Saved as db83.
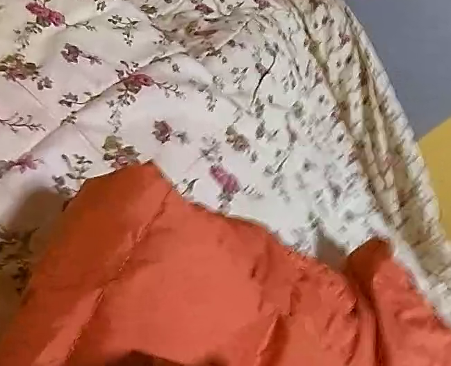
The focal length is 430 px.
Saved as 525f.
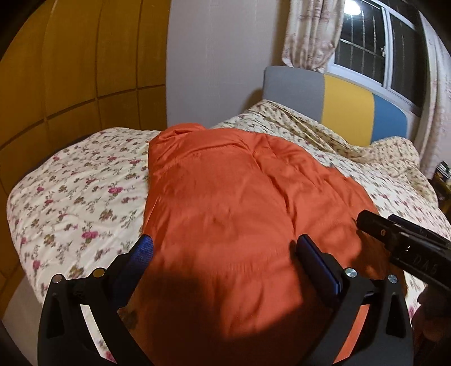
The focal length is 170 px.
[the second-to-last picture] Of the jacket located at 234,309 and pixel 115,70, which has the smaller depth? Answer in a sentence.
Measured from the camera, the closer of the jacket located at 234,309 and pixel 115,70 is the jacket located at 234,309.
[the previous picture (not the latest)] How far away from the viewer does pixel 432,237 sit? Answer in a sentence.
From where the picture was taken, pixel 432,237 is about 89.7 centimeters away.
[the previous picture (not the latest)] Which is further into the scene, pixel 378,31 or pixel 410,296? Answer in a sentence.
Checking pixel 378,31 against pixel 410,296, the farther from the camera turns out to be pixel 378,31.
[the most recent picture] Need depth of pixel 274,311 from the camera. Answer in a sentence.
From the look of it, pixel 274,311 is 7.4 centimeters from the camera.
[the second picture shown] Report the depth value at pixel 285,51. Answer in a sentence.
The distance from the camera to pixel 285,51 is 86.8 centimeters.
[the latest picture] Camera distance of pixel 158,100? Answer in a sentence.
The scene depth at pixel 158,100 is 138.9 centimeters.
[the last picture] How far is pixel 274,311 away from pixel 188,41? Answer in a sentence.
The estimated distance from pixel 188,41 to pixel 274,311 is 173.8 centimeters.
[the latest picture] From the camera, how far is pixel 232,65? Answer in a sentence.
The camera is separated from pixel 232,65 by 114.2 centimeters.
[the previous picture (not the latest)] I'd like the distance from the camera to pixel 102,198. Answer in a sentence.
Pixel 102,198 is at a depth of 15.3 centimeters.
